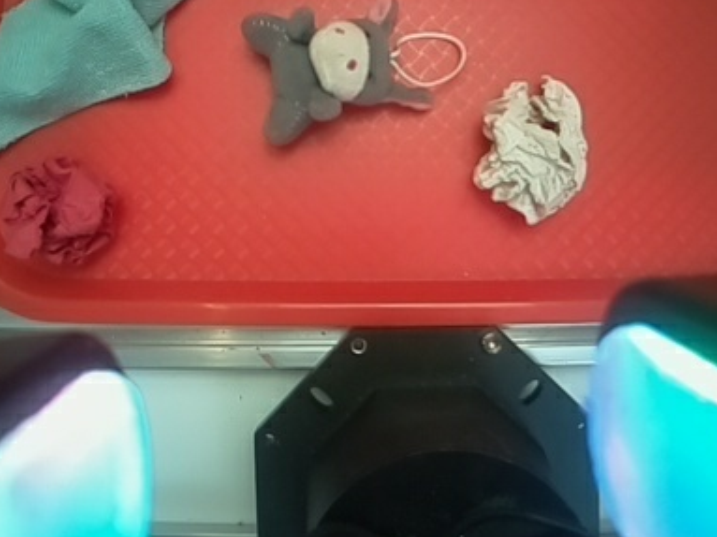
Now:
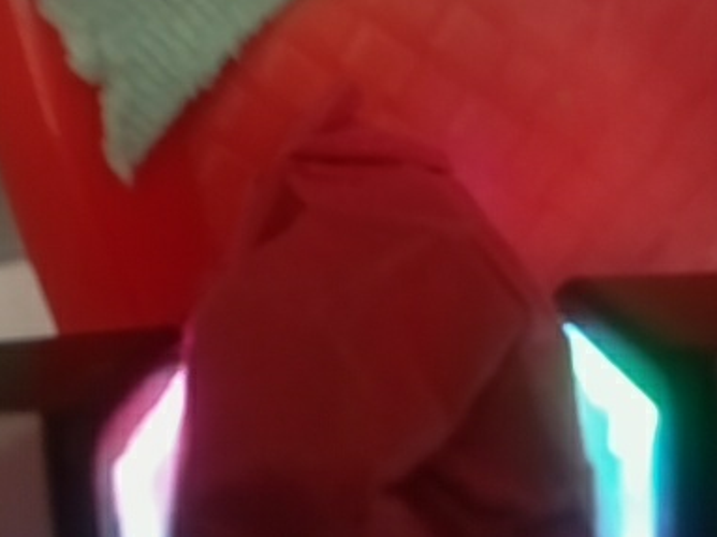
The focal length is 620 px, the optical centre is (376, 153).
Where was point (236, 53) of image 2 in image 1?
[13, 141]
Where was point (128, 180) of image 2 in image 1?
out of view
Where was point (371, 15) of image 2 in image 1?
[49, 140]
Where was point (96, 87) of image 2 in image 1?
out of view
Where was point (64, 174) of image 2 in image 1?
out of view
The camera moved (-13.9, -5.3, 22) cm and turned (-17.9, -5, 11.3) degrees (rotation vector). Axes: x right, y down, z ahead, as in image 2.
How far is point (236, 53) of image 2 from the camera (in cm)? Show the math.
Match in image 1: (13, 141)
Lens distortion: too large to triangulate
Depth by eye ≈ 7.7 cm
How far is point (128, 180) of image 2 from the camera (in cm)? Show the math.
Match in image 1: out of view, so can't triangulate
Depth by eye ≈ 7.3 cm
